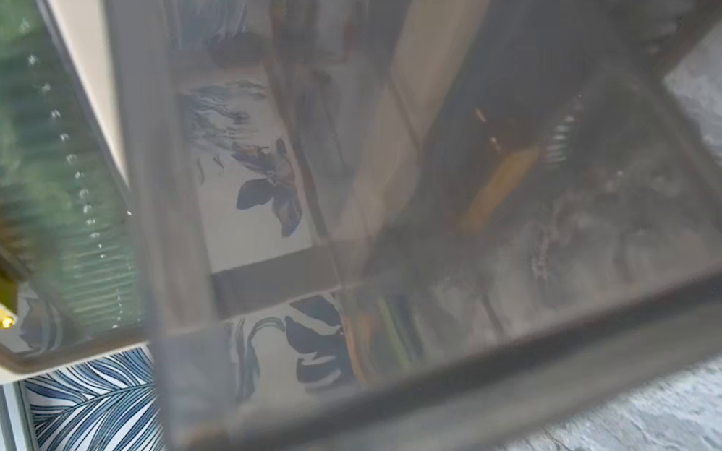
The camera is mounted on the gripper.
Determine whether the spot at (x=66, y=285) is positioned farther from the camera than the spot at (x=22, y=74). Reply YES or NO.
YES

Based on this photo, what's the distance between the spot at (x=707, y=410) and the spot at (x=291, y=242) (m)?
0.169 m

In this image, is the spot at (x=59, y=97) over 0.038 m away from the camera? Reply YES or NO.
YES

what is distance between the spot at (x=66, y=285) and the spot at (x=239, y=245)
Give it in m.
0.120 m

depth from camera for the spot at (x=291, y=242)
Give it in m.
0.066 m

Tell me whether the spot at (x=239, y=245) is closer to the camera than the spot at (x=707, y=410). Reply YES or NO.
YES

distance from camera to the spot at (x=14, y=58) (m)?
0.081 m

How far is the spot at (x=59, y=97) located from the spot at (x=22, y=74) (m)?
0.007 m

